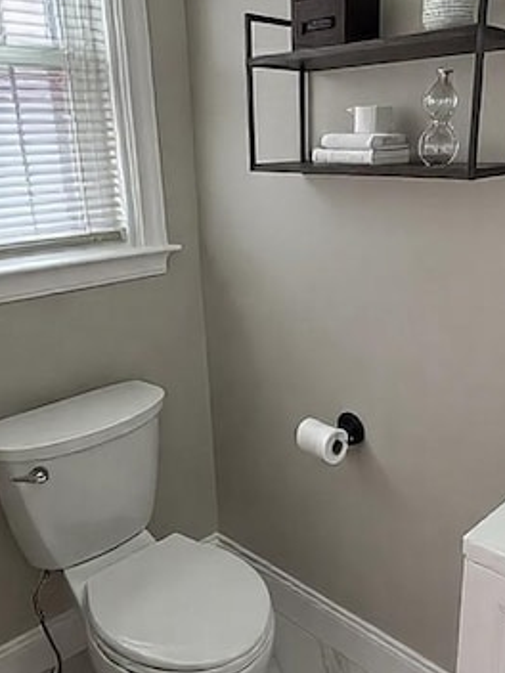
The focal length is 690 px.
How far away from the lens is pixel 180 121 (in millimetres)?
1954

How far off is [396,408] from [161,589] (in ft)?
2.26

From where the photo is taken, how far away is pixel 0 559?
184 cm

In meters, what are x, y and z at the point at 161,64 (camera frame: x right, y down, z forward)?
(-0.24, -0.72, 1.88)

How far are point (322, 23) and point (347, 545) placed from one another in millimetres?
1307

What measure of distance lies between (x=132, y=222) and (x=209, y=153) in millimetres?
285

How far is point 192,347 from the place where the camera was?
2113 millimetres

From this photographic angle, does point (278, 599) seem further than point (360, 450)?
Yes

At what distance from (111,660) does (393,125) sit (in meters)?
1.27

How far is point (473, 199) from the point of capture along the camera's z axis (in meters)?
1.39

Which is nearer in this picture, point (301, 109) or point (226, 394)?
point (301, 109)

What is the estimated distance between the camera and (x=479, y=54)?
1.15 metres

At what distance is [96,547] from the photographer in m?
1.74

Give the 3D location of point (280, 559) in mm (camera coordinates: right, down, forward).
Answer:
(90, 693, 2118)

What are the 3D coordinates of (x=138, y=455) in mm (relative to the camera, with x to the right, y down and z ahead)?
(-286, 308, 1773)

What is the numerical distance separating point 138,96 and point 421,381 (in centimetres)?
104

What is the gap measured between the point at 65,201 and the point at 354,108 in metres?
0.79

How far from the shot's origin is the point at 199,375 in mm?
2146

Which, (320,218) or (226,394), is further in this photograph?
(226,394)

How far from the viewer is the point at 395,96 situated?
1.48 metres

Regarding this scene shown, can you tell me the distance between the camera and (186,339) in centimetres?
209
